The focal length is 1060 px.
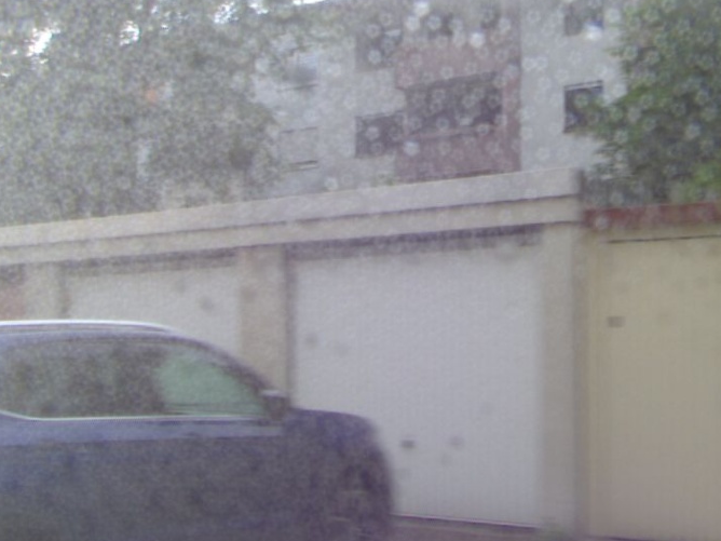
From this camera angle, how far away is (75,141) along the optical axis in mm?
28811

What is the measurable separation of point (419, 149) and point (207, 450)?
26590 millimetres

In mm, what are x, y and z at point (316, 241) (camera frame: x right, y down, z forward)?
(-370, -234, 9273)

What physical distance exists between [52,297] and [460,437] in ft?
16.4

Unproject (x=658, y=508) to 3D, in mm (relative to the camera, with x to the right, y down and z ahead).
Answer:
(2176, 1659, 7519)

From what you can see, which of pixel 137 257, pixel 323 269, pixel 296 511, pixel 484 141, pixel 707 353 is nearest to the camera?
pixel 296 511

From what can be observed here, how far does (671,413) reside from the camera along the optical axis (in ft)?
24.7

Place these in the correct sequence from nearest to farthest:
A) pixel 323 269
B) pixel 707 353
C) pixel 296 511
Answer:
pixel 296 511
pixel 707 353
pixel 323 269

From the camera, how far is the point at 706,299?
7.46 m

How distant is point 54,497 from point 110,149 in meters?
20.9

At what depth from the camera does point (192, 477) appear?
5.31 metres

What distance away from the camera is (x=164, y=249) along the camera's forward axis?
33.7 feet

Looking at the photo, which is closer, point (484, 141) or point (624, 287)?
point (624, 287)

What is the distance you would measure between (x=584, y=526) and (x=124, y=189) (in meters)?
21.9

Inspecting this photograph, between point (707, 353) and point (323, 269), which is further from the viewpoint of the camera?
point (323, 269)

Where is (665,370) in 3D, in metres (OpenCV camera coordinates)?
(2.22, 0.70, 7.58)

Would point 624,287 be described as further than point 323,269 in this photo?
No

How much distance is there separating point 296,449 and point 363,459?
648mm

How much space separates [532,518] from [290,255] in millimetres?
3140

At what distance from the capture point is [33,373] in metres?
4.84

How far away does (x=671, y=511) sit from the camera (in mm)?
7472

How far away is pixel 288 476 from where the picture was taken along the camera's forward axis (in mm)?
5883

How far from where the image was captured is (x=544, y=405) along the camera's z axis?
25.9 ft
